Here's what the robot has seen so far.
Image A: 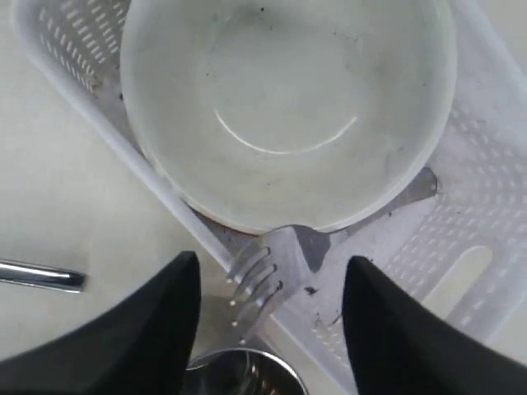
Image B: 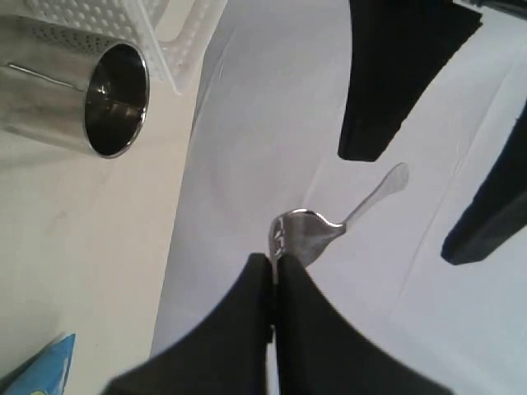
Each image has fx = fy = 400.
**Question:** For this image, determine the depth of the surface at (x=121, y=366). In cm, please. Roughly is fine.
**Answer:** 58cm

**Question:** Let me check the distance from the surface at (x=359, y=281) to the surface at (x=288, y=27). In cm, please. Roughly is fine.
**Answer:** 54cm

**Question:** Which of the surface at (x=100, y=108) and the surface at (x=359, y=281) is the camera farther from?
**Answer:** the surface at (x=359, y=281)

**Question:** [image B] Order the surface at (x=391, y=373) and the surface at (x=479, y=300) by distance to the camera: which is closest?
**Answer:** the surface at (x=391, y=373)

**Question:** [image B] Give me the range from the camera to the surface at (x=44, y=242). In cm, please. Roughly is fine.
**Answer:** 33cm

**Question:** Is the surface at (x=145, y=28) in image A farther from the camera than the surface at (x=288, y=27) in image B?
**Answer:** no

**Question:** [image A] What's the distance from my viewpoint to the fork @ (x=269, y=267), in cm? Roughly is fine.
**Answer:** 16cm

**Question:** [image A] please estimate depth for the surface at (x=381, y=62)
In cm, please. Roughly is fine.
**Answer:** 19cm

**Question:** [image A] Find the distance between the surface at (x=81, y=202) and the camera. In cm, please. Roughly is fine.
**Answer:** 21cm

